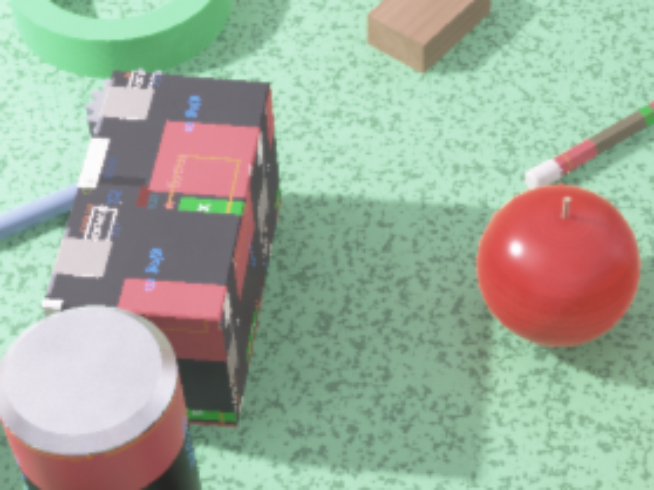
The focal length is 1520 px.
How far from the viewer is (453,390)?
1.977 ft

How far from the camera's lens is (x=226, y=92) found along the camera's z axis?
613 millimetres

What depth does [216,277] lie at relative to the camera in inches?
21.76

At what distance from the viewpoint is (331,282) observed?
0.640 metres

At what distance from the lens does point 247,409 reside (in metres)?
0.601

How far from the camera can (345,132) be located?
0.695 meters

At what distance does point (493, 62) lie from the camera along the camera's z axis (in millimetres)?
722

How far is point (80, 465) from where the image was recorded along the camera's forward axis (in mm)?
442

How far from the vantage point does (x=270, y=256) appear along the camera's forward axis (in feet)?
2.133
